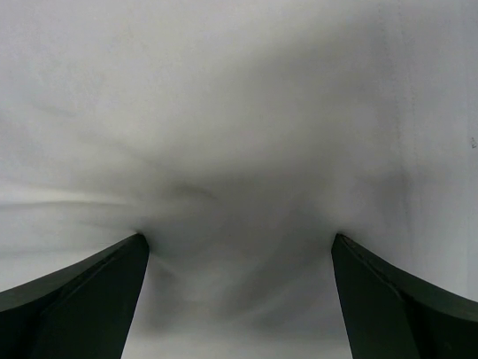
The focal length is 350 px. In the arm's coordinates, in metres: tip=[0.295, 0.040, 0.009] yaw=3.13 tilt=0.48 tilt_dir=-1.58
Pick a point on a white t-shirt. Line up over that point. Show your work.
White t-shirt: pixel (237, 125)
Where the gripper would land: (239, 244)
Gap right in the picture ≈ -0.001 m
Gap up in the picture ≈ 0.051 m
Picture right, in the arm's axes = (cos(yaw), sin(yaw)) = (cos(3.13), sin(3.13)) = (-1.000, 0.012)
Picture up, in the arm's axes = (-sin(yaw), cos(yaw)) = (-0.012, -1.000)
Move = gap right × picture right + gap up × picture up = -0.001 × (-1.000, 0.012) + 0.051 × (-0.012, -1.000) = (0.000, -0.051) m
Goal = tip + move = (0.295, 0.040) + (0.000, -0.051) = (0.295, -0.011) m
Distance to move = √(0.000² + (-0.051)²) = 0.051 m
Lined up before the move (within 0.02 m)? 0.051 ≥ 0.02, so no
